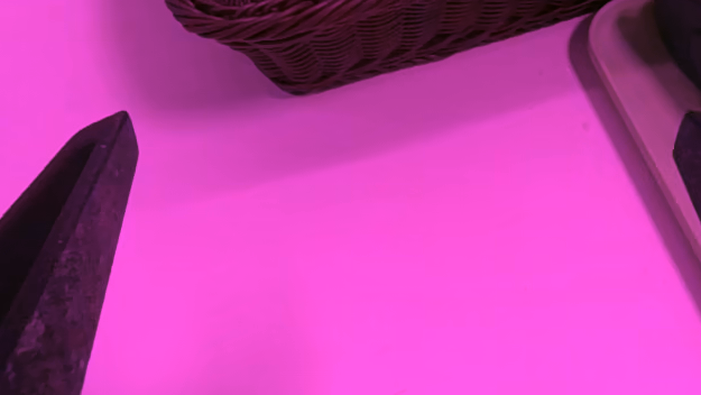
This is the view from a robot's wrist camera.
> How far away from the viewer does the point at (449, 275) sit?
around 0.339 m
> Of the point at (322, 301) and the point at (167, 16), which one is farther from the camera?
the point at (167, 16)
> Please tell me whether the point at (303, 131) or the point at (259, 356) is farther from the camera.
the point at (303, 131)
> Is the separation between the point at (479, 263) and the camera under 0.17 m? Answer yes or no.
no
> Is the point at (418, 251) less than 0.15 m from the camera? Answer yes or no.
no
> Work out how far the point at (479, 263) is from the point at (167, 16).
around 0.247 m
